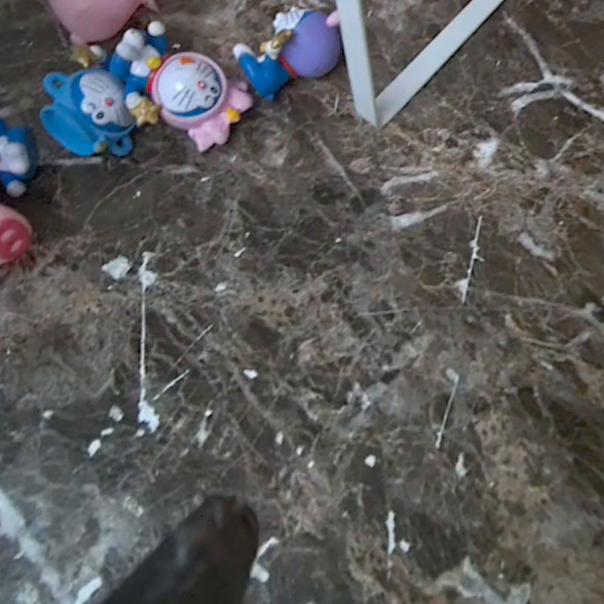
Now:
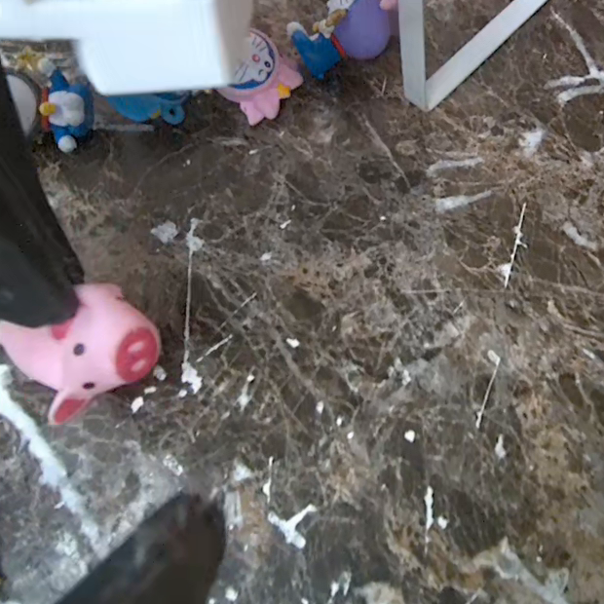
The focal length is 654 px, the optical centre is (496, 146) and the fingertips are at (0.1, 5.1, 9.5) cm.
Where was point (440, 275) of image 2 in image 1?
[397, 295]
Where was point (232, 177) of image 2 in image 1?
[184, 207]
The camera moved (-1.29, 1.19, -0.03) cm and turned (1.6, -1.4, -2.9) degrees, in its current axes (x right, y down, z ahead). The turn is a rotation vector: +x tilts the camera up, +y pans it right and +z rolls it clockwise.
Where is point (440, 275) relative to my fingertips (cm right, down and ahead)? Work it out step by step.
In image 1: (397, 295)
Lens distortion: small
Corrected for the turn = (397, 295) rotated by (-1.6, 1.4, 2.9) degrees = (405, 309)
Parallax in x = 405 - 440 = -35 px
Pixels from centre = 405 - 496 = -91 px
Depth = (focal length × move right - pixels from centre × move ahead) / parallax = (654 × (-1.29) - (-91) × (-0.03)) / (-35) = (-843.66 - 2.73) / (-35) = -846.39 / (-35) = 24.2 cm
Right of the camera ≈ -2.1 cm
Down from the camera ≈ 4.4 cm
From the fingertips = (right, down, depth) - fingertips = (-2.1, 4.4, 24.2) - (0.1, 5.1, 9.5) = (-2.2, -0.7, 14.7) cm
Between the fingers? no
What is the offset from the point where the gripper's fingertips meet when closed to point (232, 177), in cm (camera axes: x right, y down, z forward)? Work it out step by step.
In image 1: (184, 207)
Lens distortion: small
Corrected for the turn = (184, 207) rotated by (-1.6, 1.4, 2.9) degrees = (199, 209)
Parallax in x = 199 - 232 = -33 px
Pixels from centre = 199 - 496 = -297 px
Depth = (focal length × move right - pixels from centre × move ahead) / parallax = (654 × (-1.29) - (-297) × (-0.03)) / (-33) = (-843.66 - 8.91) / (-33) = -852.57 / (-33) = 25.8 cm
Right of the camera = (x - centre x) × depth / focal length = (232 - 496) × 25.8 / 654 = -10.4 cm
Down from the camera = (y - centre y) × depth / focal length = (177 - 146) × 25.8 / 654 = 1.2 cm
From the fingertips = (right, down, depth) - fingertips = (-10.4, 1.2, 25.8) - (0.1, 5.1, 9.5) = (-10.5, -3.9, 16.3) cm
Between the fingers? no
